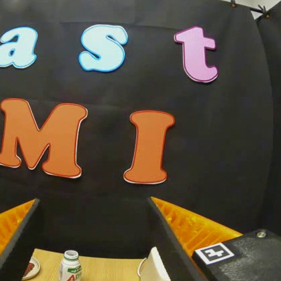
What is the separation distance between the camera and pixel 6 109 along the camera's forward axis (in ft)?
2.32

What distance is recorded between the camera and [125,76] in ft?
2.51

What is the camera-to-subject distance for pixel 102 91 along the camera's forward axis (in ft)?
2.48

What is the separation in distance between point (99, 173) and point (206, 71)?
616mm

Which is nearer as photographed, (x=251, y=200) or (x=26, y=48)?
(x=26, y=48)

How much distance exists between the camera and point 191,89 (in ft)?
2.61

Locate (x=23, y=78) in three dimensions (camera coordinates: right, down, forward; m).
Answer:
(-0.458, -0.271, 0.717)

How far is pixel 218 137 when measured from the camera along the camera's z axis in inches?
31.66

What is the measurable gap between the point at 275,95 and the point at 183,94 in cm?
46.3

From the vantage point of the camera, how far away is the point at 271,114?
0.83m

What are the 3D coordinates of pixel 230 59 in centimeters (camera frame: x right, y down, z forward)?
(42.0, -37.9, 82.7)

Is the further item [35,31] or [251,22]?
[251,22]

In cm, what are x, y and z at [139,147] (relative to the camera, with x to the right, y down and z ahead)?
(-0.4, 2.8, 77.1)

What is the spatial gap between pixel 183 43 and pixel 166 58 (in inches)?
4.55

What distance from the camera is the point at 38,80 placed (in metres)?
0.72

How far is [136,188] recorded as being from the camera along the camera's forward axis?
2.531ft

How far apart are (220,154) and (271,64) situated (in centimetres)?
55.5

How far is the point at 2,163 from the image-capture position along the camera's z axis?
71.1 cm

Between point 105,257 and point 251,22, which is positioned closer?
point 105,257

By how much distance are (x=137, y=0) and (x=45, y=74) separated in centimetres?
57.2

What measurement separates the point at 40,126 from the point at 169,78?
0.53 metres
